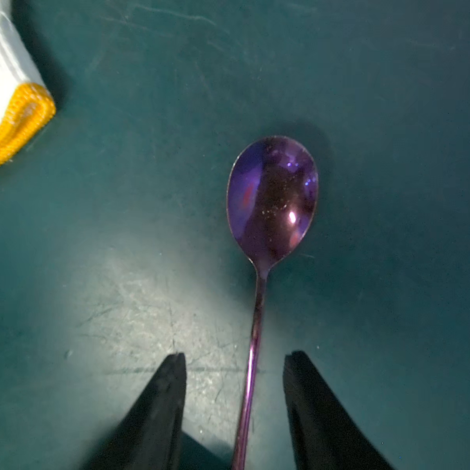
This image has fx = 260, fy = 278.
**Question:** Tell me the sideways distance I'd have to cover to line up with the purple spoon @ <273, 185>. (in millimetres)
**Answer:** Right: 18 millimetres.

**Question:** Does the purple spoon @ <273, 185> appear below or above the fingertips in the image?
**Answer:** Above.

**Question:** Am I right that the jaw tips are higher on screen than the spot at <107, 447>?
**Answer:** Yes.

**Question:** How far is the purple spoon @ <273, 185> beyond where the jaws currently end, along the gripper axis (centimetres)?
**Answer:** Approx. 4 centimetres.

